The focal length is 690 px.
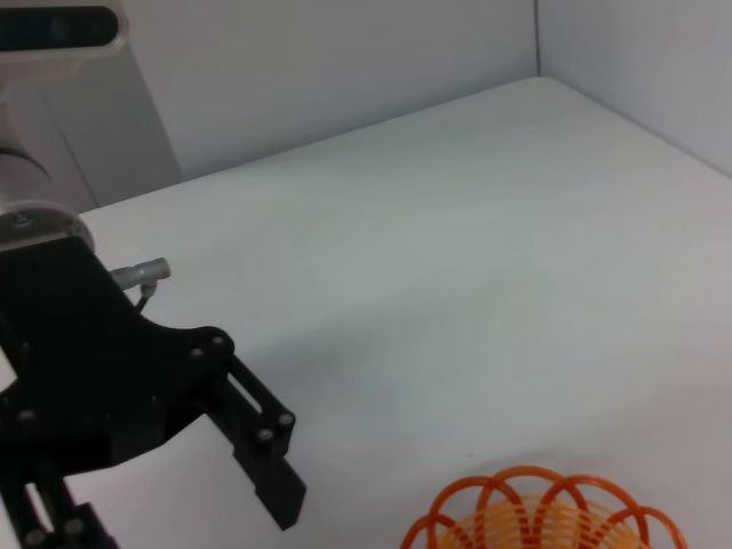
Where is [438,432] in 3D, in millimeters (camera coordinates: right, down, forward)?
(35, 85, 377)

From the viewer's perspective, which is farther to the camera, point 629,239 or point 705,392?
point 629,239

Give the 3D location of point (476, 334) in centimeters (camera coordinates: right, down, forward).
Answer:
(6.5, 3.6, 43.5)

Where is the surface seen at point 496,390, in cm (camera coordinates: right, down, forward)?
(7.0, 6.5, 39.4)

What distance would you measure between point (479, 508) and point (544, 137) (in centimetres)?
40.9

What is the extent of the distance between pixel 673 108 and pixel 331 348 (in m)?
0.34

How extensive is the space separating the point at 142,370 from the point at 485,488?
16.2cm

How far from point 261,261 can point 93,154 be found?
1.957ft

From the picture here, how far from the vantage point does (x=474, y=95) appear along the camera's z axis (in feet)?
2.41

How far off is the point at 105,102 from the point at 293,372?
700 mm

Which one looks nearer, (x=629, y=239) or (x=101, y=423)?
(x=101, y=423)

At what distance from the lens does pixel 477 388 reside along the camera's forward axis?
1.306ft

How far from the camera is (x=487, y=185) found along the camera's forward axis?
22.82 inches

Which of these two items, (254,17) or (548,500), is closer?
(548,500)

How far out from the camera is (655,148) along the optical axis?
0.58m

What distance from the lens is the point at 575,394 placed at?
0.38 m

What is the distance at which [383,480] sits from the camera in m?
0.36

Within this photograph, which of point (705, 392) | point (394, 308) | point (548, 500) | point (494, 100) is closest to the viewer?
point (548, 500)

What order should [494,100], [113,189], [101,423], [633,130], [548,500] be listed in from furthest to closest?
[113,189], [494,100], [633,130], [548,500], [101,423]

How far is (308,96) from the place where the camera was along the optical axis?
2.300ft

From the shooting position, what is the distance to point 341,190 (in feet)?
2.04

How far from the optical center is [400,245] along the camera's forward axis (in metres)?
0.53

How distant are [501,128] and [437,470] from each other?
39.7 centimetres
